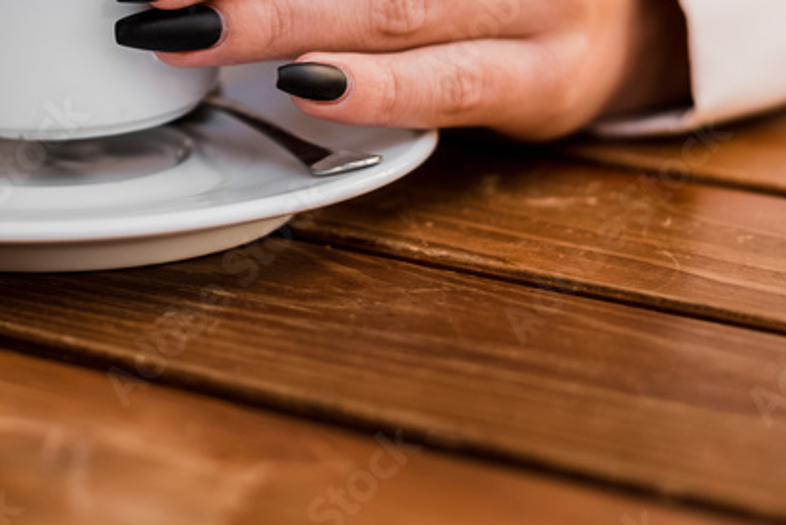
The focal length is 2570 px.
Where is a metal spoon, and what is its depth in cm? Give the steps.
Location: (287, 140)
Edge pixels: (198, 105), (380, 163)
Size in pixels = √((380 - 198)² + (163 - 105)²) = 191 px
Physical size ≈ 3.9 cm
Distance = focal length × physical size / size in pixels = 2570 × 3.9 / 191 = 52.5 cm
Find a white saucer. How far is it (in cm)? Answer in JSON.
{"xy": [12, 188], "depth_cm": 52.4}
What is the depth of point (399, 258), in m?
0.507
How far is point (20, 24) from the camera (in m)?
0.512
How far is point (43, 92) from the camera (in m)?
0.518
